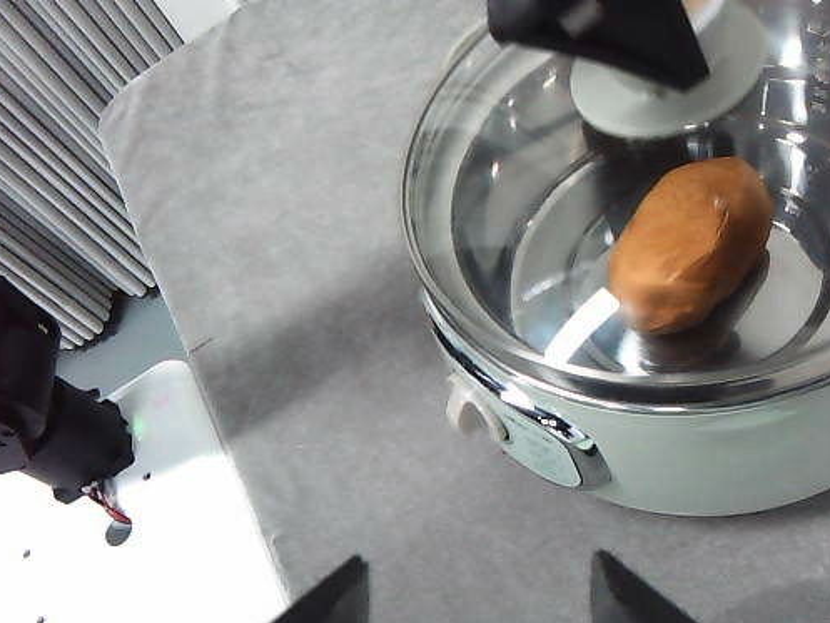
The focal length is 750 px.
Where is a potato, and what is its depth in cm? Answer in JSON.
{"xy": [693, 238], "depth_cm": 33.2}
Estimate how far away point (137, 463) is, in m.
0.499
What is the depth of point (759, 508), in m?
0.344
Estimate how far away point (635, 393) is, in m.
0.276
